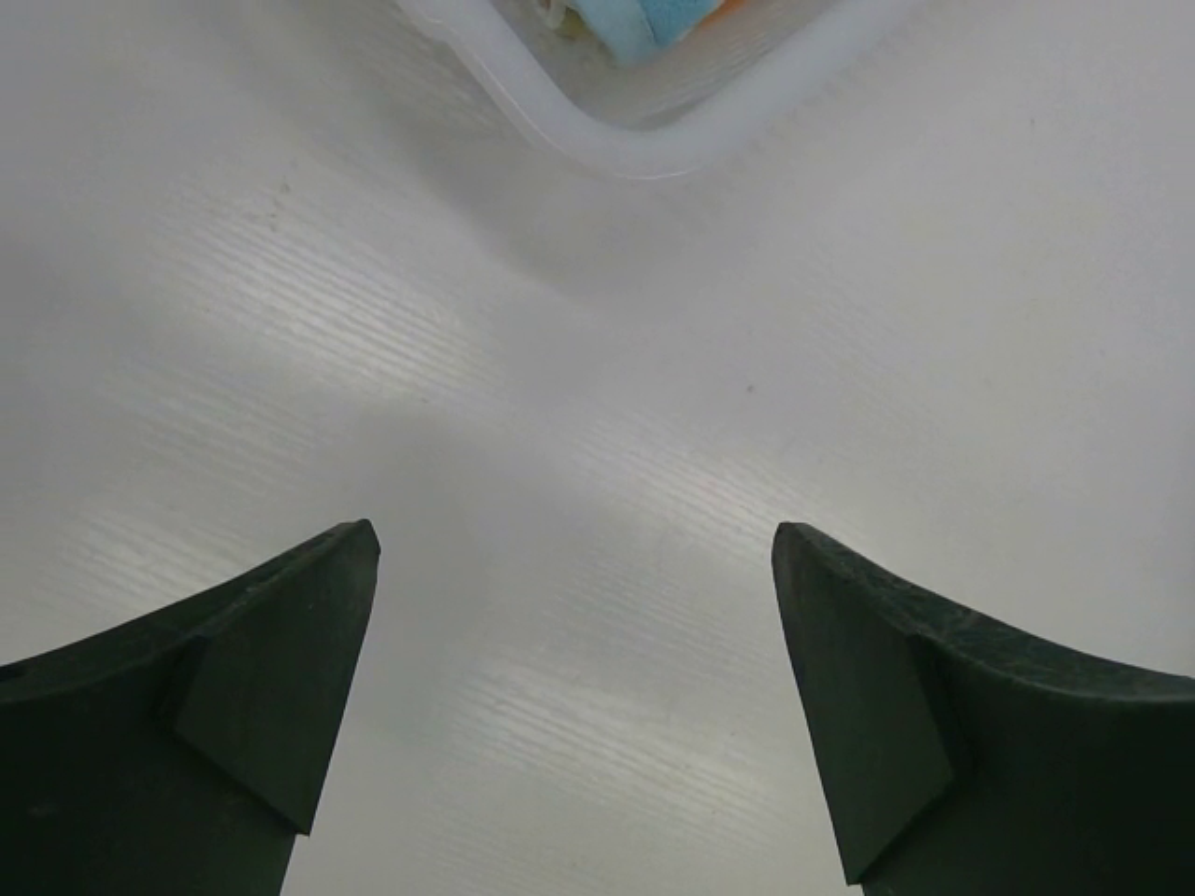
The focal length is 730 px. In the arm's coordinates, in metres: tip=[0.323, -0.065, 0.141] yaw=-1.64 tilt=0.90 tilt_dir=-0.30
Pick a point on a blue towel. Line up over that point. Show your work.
Blue towel: at (637, 28)
Spot straight below the gripper: (495, 493)
Offset right in the image: about 0.038 m
Offset up in the image: about 0.146 m
Image right, in the arm's axes = (cos(yaw), sin(yaw)) = (cos(-1.64), sin(-1.64)) = (-0.069, -0.998)
Image up, in the arm's axes = (-sin(yaw), cos(yaw)) = (0.998, -0.069)
Move = offset right * image right + offset up * image up = 0.038 * (-0.069, -0.998) + 0.146 * (0.998, -0.069) = (0.143, -0.048) m
Target = tip + move = (0.323, -0.065) + (0.143, -0.048) = (0.466, -0.113) m
Distance to move = sqrt(0.143^2 + (-0.048)^2) = 0.151 m
Lined up before the move (within 0.02 m)? 0.151 >= 0.02, so no
